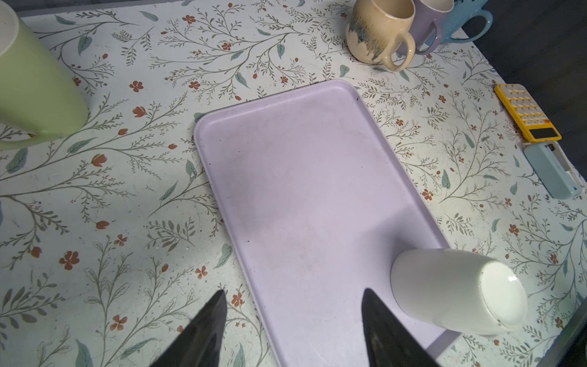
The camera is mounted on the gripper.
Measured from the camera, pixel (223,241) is 24.7 cm away.
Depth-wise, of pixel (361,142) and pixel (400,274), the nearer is pixel (400,274).
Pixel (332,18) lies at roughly 41.8 cm from the camera.
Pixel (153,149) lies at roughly 26.4 cm from the camera.
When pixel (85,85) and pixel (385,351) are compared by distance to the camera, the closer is pixel (385,351).
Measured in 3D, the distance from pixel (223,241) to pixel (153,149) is 14.3 cm.
